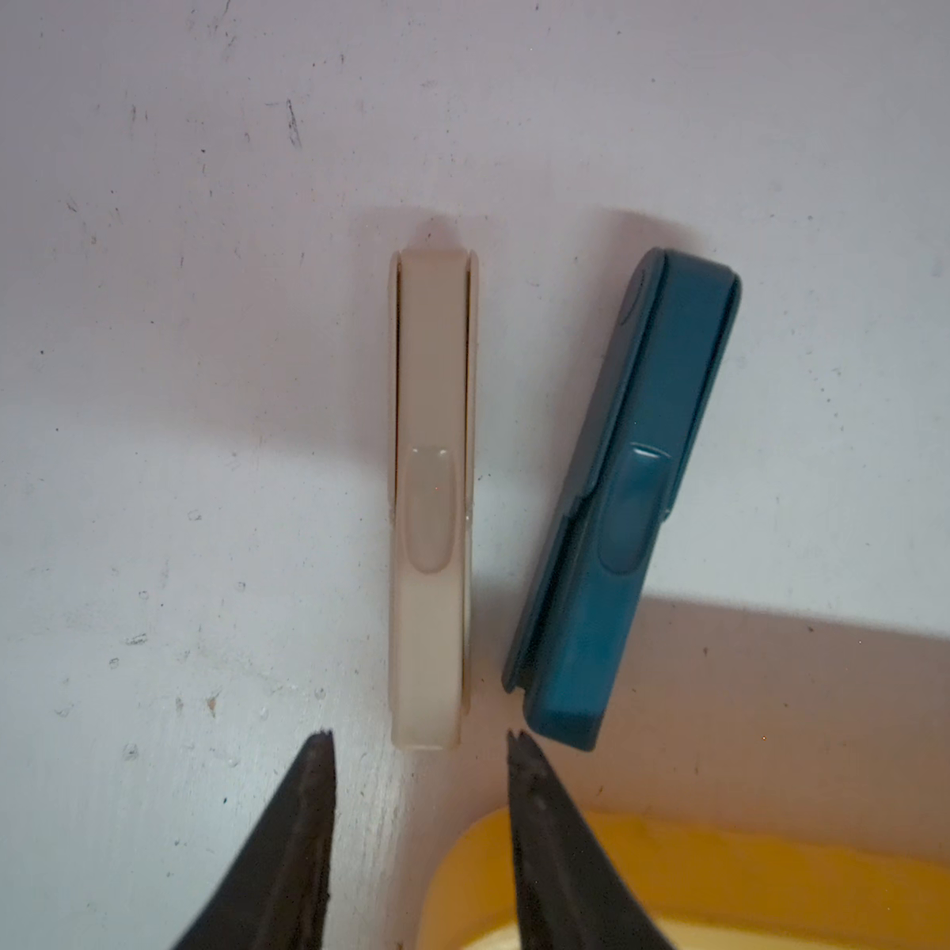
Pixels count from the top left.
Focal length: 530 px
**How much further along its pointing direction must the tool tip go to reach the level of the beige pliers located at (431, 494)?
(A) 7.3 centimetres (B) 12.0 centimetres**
A

